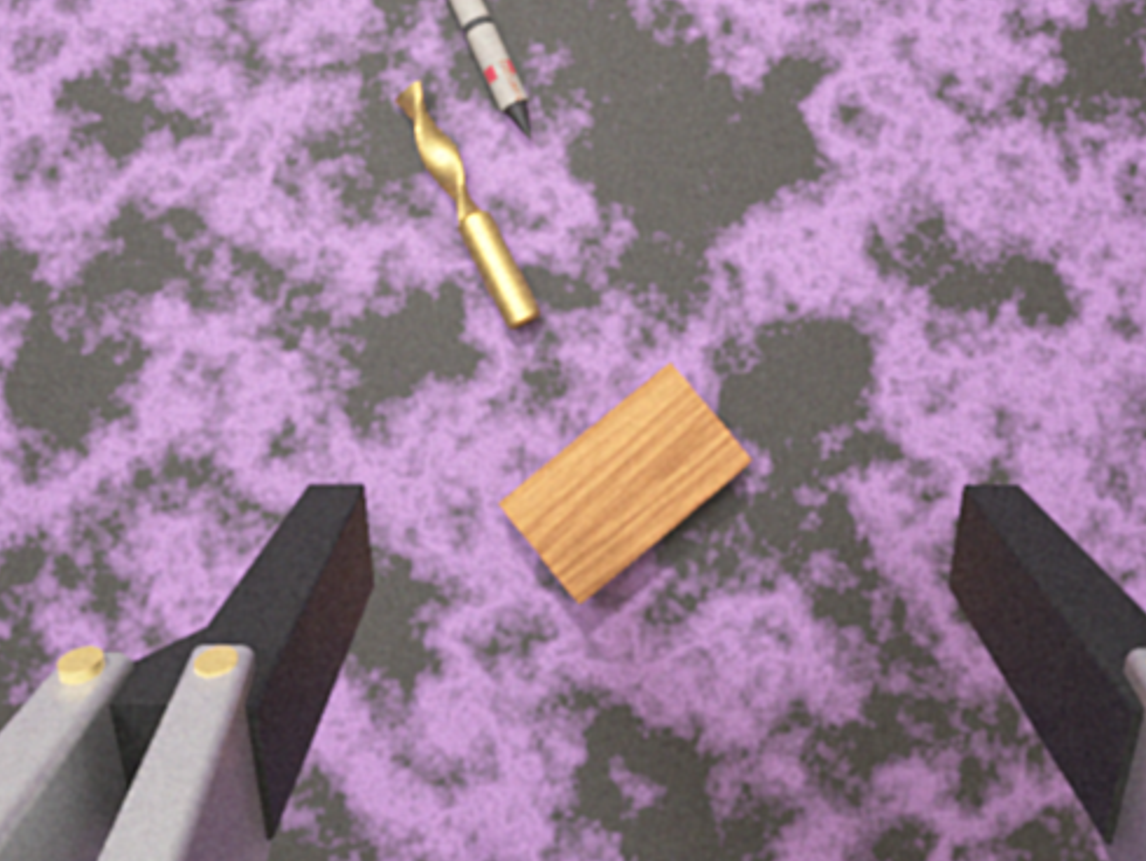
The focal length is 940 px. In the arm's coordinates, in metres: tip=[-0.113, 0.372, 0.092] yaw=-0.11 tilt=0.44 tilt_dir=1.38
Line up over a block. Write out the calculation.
Block: pixel (625, 483)
Where the gripper would land: (614, 487)
Offset right in the image ≈ 0.004 m
Offset up in the image ≈ 0.001 m
Image right, in the arm's axes = (cos(yaw), sin(yaw)) = (cos(-0.11), sin(-0.11)) = (0.994, -0.110)
Image up, in the arm's axes = (-sin(yaw), cos(yaw)) = (0.110, 0.994)
Move = offset right × image right + offset up × image up = 0.004 × (0.994, -0.110) + 0.001 × (0.110, 0.994) = (0.004, 0.001) m
New position = tip + move = (-0.113, 0.372) + (0.004, 0.001) = (-0.109, 0.373) m
Distance to move = √(0.004² + 0.001²) = 0.004 m
Lined up to begin with (within 0.02 m)? 0.004 < 0.02, so yes
